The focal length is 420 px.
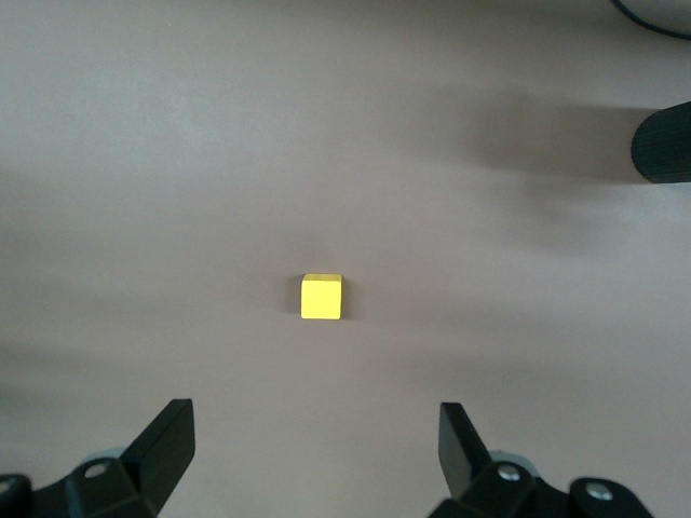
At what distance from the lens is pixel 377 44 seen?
1.728ft

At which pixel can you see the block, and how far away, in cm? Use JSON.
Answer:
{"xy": [320, 298], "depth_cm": 52.5}

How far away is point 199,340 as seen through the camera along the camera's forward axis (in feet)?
1.92

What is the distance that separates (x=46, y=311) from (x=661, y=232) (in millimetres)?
853

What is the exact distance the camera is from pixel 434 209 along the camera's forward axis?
557 mm

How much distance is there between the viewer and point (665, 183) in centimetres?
55.2

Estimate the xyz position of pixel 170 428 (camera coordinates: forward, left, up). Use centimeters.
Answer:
(12.9, 5.5, -5.2)

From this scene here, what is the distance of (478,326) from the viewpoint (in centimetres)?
58.1

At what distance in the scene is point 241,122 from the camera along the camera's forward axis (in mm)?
541

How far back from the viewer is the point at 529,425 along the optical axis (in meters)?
0.60

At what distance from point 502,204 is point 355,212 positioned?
0.643ft

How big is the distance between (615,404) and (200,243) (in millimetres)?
631

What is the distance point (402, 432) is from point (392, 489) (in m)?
0.09

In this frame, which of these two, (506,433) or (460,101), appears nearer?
(460,101)

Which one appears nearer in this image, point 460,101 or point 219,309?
point 460,101

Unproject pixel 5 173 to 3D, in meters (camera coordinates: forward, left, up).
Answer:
(0.550, 0.455, 0.116)

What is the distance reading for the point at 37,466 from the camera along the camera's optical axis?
2.014ft
